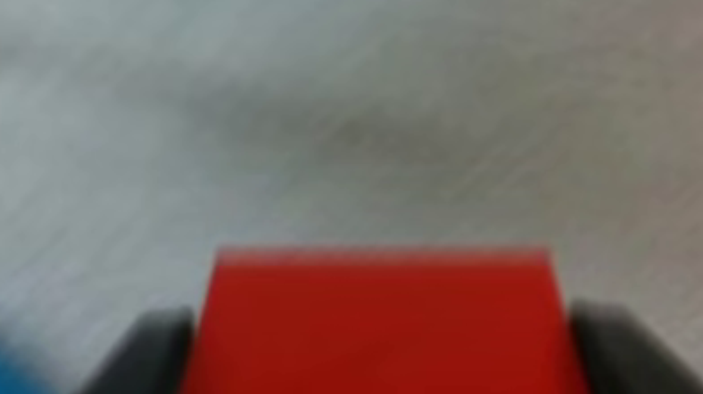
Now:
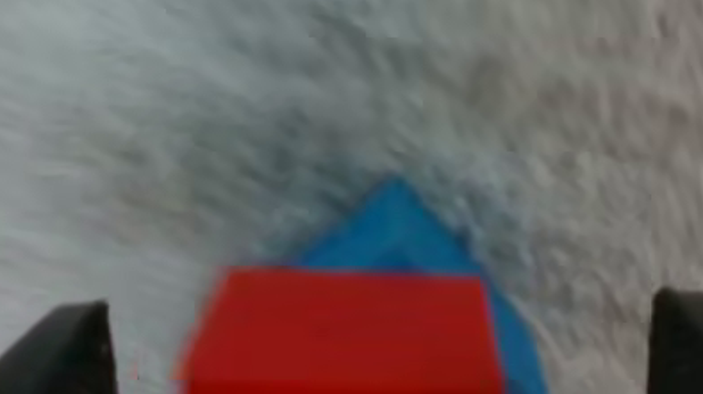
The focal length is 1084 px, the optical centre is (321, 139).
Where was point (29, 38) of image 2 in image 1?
out of view
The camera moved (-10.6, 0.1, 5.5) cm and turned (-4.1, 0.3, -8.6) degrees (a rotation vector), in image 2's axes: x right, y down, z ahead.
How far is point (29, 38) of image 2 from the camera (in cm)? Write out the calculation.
In image 1: out of view, so can't triangulate
Depth ≈ 18.9 cm
